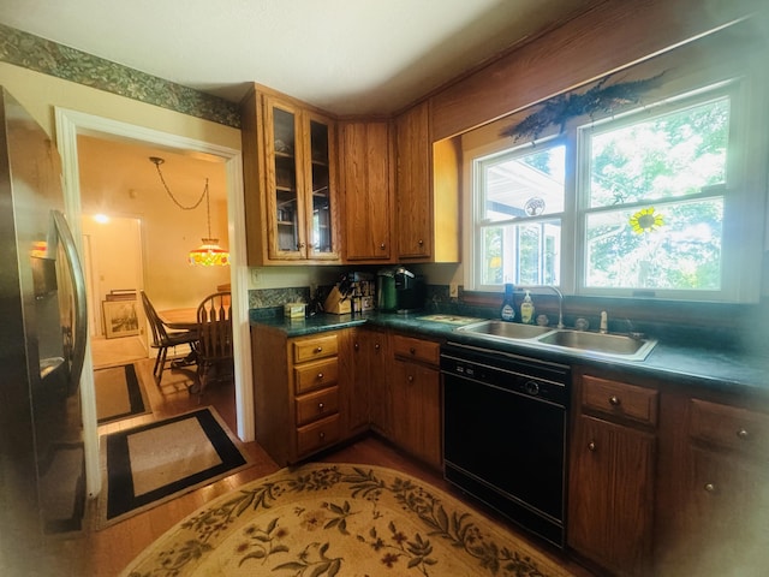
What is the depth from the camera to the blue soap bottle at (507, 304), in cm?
203.7
